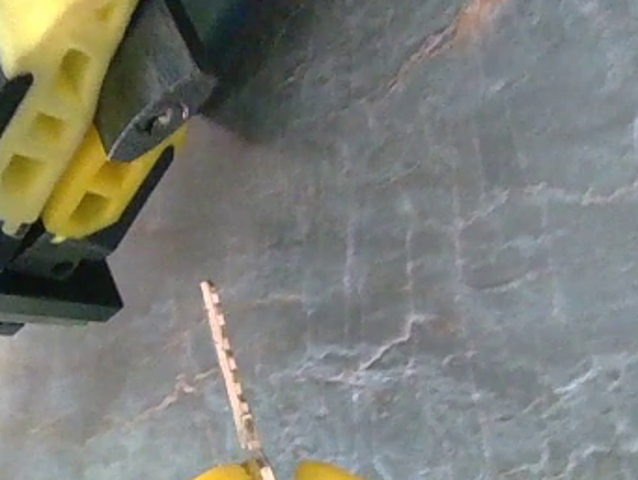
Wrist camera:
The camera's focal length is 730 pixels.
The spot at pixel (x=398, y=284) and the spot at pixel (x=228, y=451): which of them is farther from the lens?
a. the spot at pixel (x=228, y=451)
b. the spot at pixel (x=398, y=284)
a
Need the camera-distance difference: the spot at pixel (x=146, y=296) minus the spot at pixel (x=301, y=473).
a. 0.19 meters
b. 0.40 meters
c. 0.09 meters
a
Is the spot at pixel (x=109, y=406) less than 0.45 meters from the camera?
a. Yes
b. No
a
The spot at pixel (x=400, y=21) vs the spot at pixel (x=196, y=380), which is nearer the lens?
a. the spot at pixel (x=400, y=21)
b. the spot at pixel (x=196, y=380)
a
